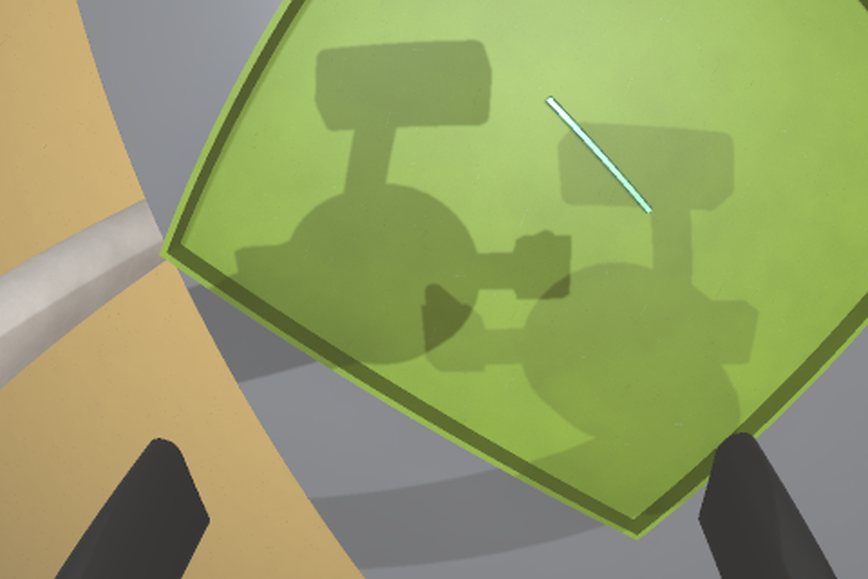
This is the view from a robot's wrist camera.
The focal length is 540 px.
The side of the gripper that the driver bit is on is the right.
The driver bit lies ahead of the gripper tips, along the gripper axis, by 5.7 in.
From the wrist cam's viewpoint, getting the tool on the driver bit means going up.
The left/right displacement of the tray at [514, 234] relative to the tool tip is 0.7 in right.
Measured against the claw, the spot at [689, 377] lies right.
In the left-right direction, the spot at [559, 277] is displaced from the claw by 1.5 in right.
